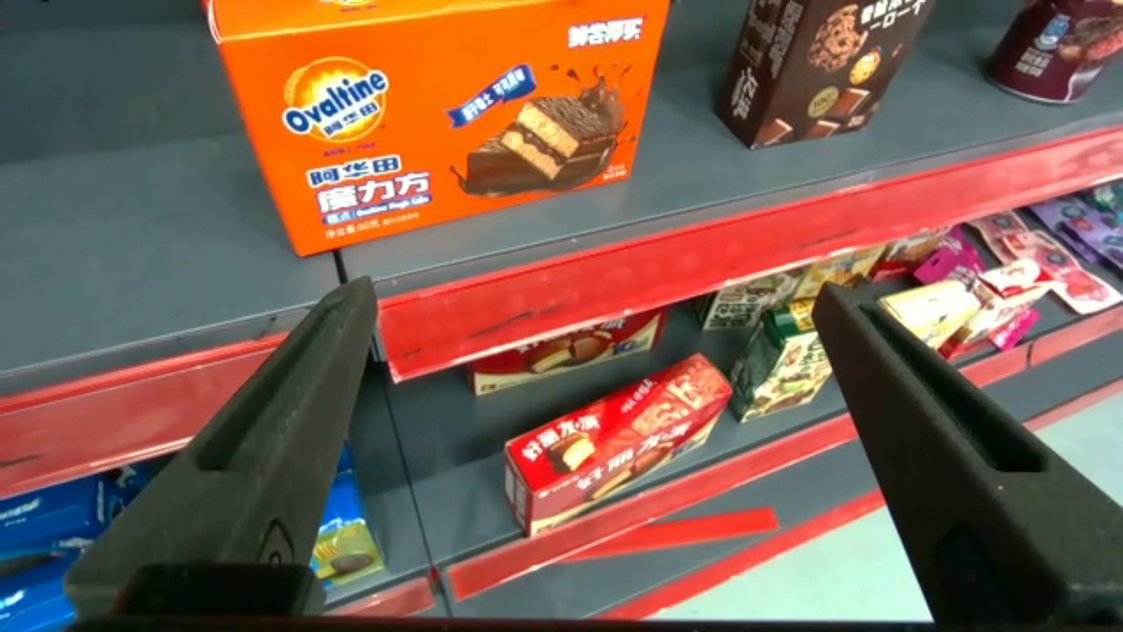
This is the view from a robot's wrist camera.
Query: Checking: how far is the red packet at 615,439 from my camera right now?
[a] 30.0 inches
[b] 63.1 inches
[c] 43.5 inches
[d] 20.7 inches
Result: [d]
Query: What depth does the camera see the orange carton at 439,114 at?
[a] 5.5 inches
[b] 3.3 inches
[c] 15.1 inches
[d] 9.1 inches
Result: [d]
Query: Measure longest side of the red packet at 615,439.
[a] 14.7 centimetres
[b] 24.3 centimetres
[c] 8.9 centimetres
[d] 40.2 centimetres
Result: [b]
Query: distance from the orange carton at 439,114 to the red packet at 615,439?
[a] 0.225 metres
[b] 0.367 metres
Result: [b]
